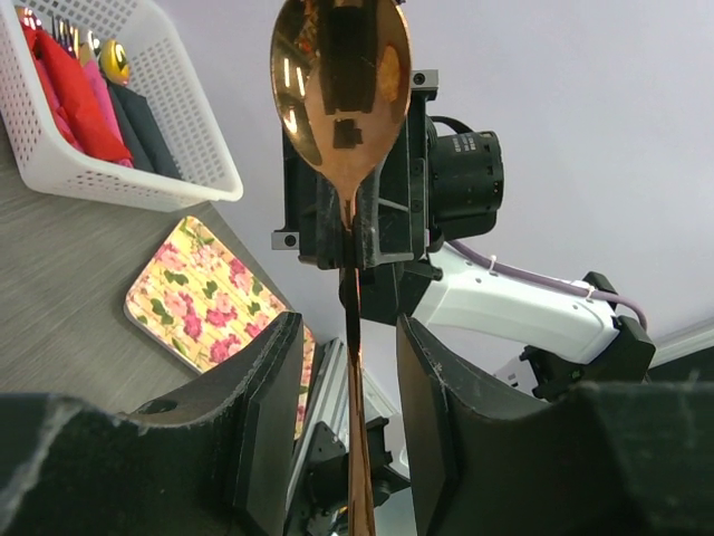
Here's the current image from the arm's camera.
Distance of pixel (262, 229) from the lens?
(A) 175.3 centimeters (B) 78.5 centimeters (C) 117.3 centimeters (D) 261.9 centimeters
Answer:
B
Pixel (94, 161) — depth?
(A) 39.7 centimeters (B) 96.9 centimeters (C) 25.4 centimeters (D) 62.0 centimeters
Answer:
A
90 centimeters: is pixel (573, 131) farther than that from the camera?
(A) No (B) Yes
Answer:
A
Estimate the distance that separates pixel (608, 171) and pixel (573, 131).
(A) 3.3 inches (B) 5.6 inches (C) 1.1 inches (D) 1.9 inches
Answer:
A
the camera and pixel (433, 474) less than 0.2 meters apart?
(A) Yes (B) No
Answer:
A
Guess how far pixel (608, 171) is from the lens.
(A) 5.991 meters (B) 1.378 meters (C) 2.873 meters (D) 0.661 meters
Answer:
D
